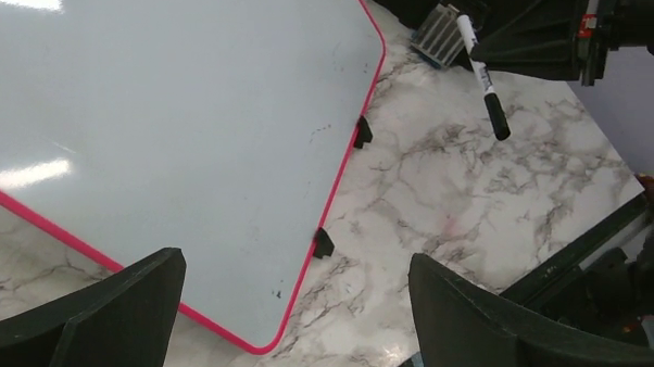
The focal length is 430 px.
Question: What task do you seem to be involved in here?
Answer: It looks like a marker is being handled near a whiteboard, perhaps to write on it.

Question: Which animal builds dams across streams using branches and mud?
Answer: The beaver.

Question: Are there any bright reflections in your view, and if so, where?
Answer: Yes, glare on the glossy board at the left.

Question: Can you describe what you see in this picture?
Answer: A glossy white board with a pink edge lies on a marbled surface, with a black-capped marker held by a dark robotic gripper at the upper right and your own two dark fingers at the bottom.

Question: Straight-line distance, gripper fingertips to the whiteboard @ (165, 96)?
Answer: 204 millimeters

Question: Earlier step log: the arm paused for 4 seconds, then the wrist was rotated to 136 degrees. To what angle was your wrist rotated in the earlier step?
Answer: Your wrist was rotated to 136 degrees.

